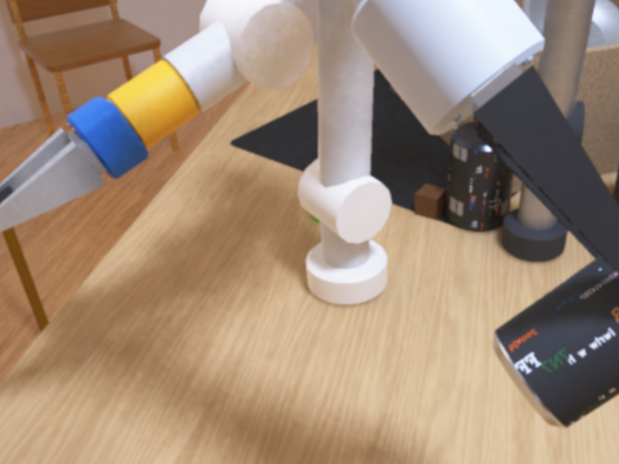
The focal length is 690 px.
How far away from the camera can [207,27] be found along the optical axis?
52.9cm

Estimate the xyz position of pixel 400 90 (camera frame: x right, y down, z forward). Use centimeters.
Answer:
(4.0, -6.2, 30.1)

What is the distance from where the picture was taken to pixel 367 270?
2.255ft

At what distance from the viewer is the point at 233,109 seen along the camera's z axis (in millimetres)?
1151

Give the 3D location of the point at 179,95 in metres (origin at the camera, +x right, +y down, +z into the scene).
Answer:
(-0.095, -0.099, 0.511)

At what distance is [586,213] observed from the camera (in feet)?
0.84

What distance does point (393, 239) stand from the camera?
79.4 cm

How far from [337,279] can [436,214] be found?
0.648 ft

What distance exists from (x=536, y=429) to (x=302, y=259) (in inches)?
12.77

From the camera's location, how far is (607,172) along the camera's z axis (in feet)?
2.92

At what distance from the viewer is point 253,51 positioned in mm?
513

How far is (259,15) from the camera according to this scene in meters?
0.50

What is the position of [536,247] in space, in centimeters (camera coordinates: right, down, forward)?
(24.3, 1.7, 72.4)

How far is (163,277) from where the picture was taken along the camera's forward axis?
0.76 m
